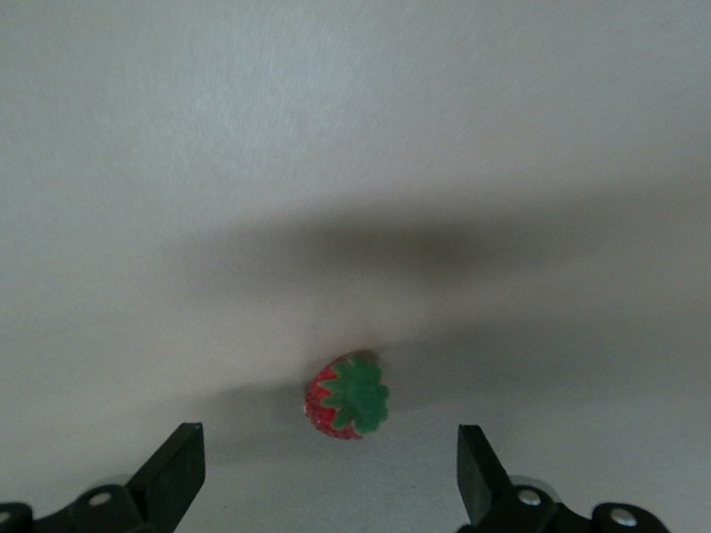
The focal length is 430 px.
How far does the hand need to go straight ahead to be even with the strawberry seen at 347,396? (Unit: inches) 0.3
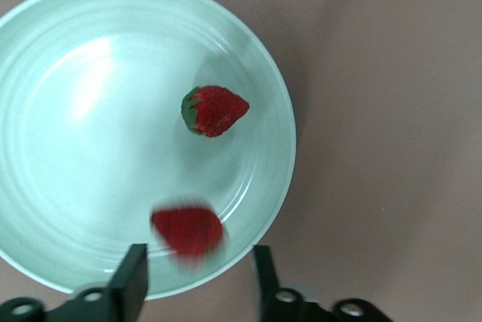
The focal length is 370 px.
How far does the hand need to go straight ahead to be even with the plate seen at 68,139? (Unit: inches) 2.6
